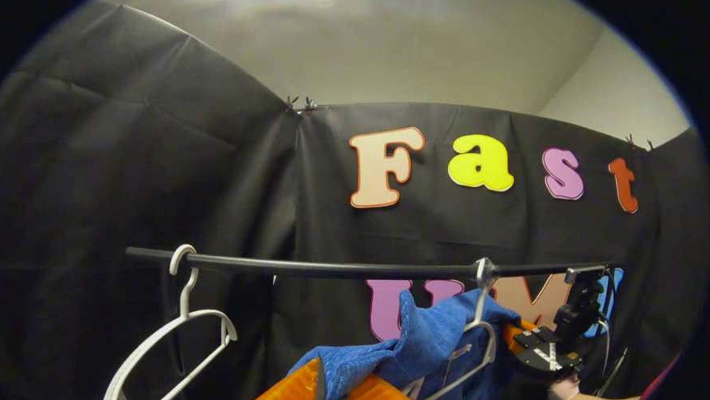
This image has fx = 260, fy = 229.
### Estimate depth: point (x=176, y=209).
496 millimeters

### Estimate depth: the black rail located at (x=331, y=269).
244 millimeters

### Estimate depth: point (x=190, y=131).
542 millimeters

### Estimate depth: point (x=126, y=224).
361 millimeters

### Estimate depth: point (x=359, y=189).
894 millimeters

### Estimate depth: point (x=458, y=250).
722 millimeters

